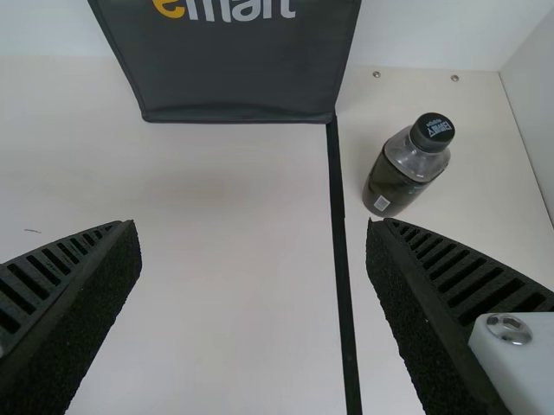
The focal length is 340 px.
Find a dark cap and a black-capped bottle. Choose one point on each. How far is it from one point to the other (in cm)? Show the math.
Dark cap: pixel (431, 133), depth ≈ 33.4 cm
Black-capped bottle: pixel (414, 156), depth ≈ 35.6 cm
Difference across the image ≈ 2.1 cm
Depth difference = 35.6 − 33.4 = 2.2 cm
Total distance = √(difference across the image² + depth difference²) = √(2.1² + 2.2²) = 3.0 cm
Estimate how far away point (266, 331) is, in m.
0.40
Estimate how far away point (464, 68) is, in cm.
60.5
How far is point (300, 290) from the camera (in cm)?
42.7
